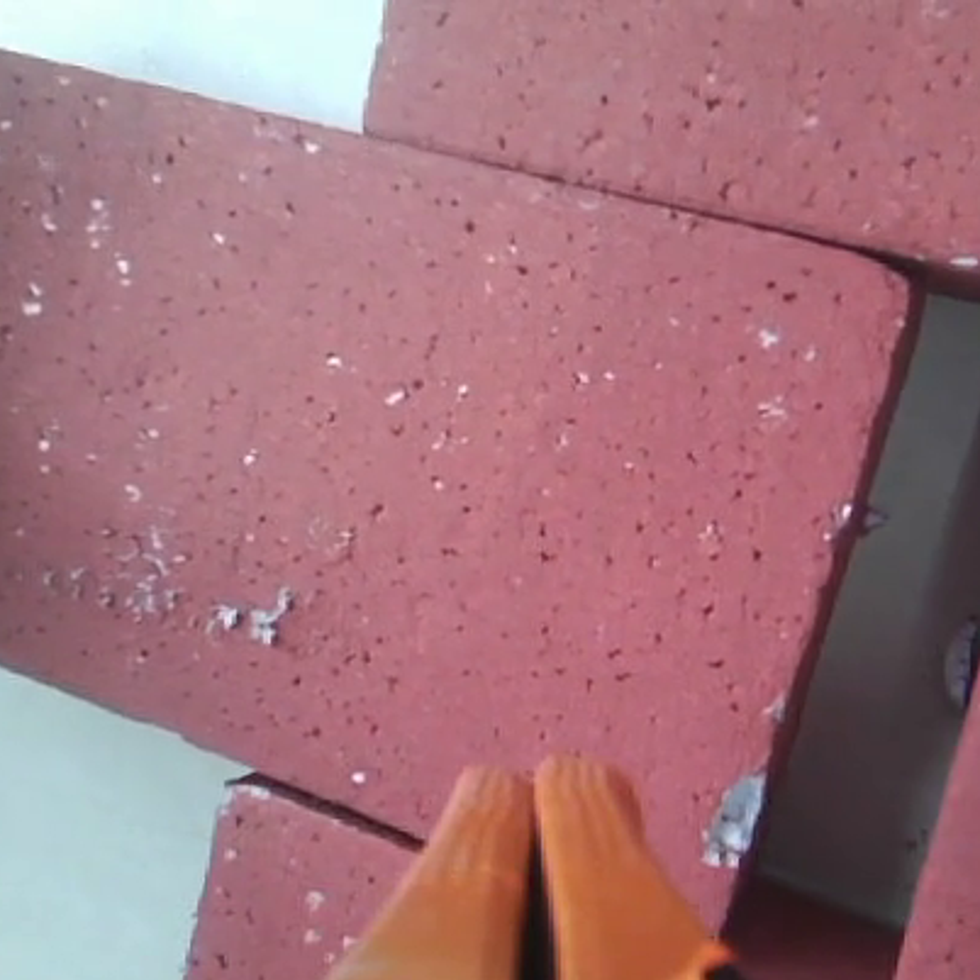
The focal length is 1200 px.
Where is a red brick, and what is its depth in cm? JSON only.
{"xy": [539, 437], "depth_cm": 20.8}
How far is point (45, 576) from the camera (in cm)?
24.5
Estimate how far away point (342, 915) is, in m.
0.225
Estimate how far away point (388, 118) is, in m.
0.213
